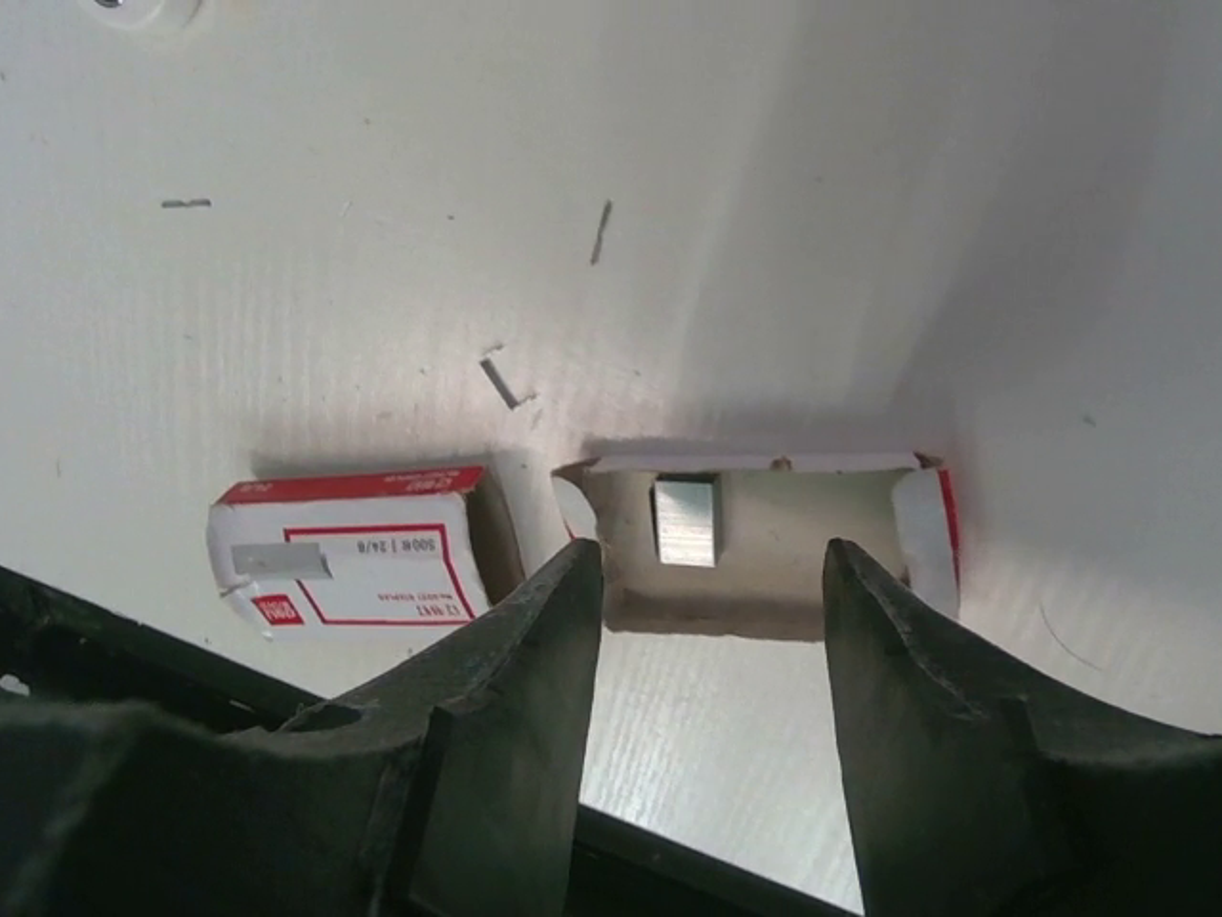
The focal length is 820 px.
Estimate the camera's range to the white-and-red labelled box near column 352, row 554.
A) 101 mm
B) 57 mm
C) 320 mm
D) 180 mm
D)

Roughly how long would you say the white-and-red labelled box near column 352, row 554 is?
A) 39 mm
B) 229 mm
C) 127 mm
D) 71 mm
D)

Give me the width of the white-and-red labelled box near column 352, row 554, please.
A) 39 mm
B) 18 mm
A)

